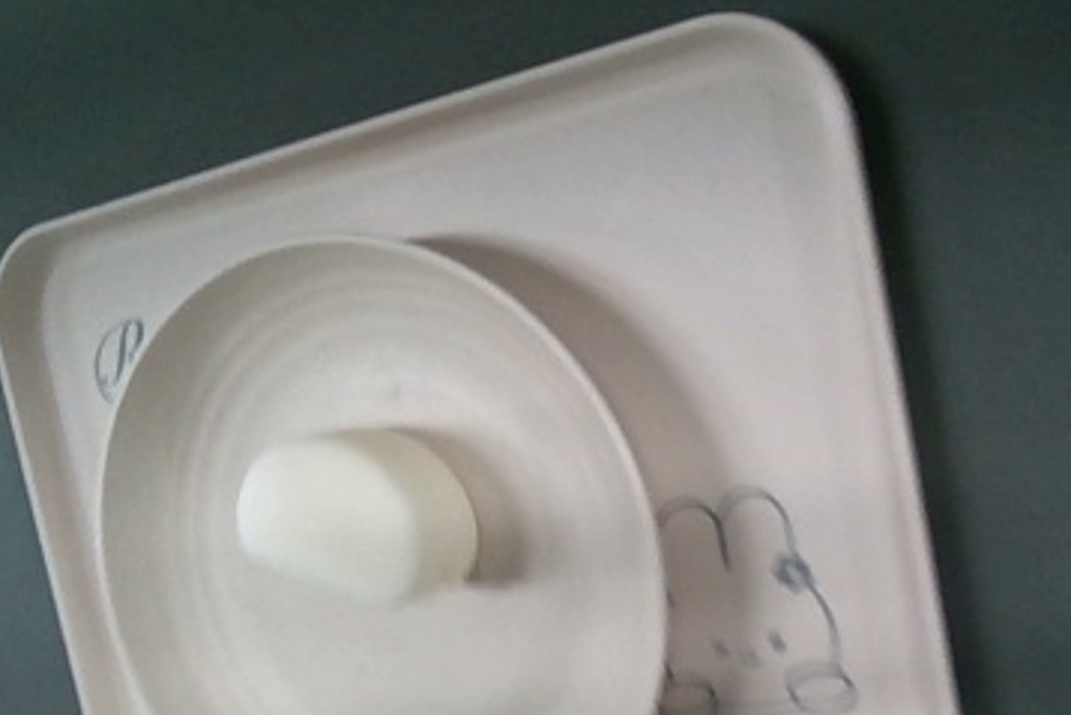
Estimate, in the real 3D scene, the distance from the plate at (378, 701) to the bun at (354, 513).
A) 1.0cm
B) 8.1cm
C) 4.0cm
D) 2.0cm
B
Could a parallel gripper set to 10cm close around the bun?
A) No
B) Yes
B
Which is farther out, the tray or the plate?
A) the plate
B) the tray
A
